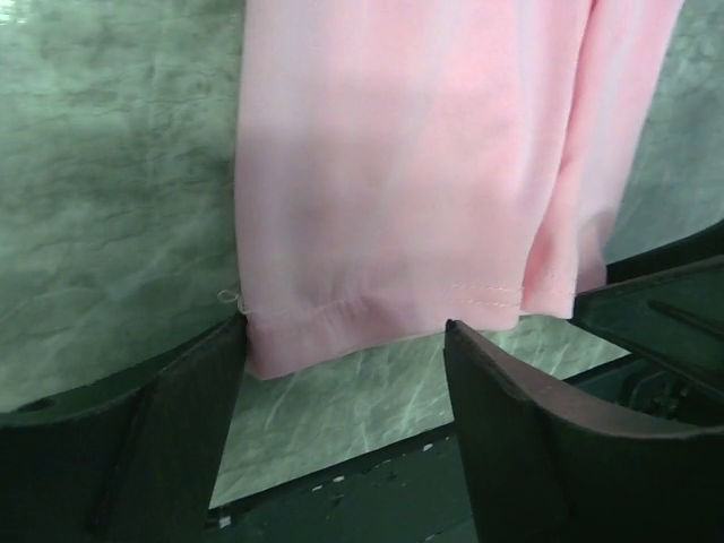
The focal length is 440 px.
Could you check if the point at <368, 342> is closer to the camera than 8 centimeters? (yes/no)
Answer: no
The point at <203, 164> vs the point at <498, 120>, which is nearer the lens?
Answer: the point at <203, 164>
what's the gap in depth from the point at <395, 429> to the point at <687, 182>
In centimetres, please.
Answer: 8.9 centimeters
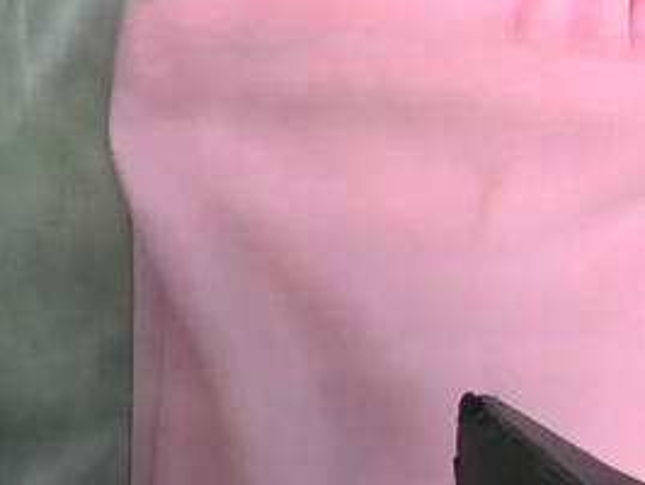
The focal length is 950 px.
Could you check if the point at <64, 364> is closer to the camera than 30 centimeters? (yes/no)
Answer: yes
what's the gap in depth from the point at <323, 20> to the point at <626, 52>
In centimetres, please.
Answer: 3.8 centimeters
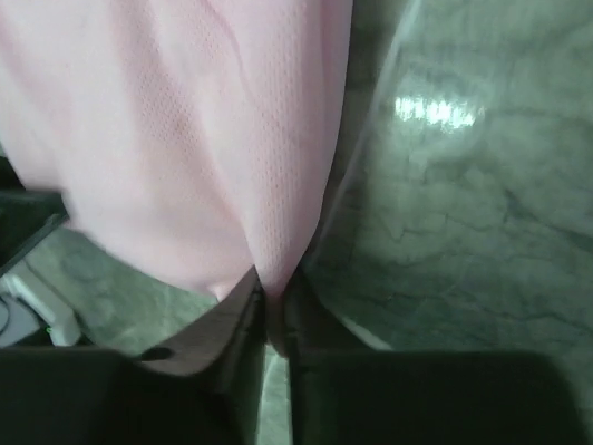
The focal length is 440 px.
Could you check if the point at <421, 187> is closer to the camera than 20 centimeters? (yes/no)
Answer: yes
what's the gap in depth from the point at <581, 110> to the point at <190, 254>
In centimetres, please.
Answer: 9.8 centimeters
